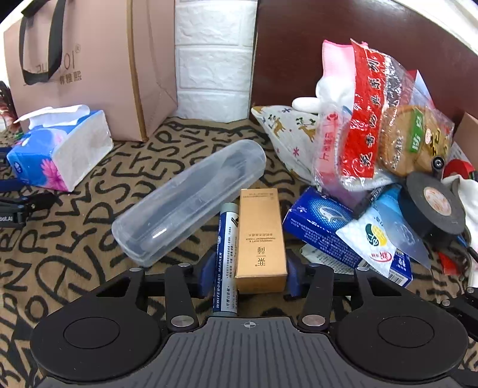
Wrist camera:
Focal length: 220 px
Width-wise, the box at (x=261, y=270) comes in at 1.1 inches.
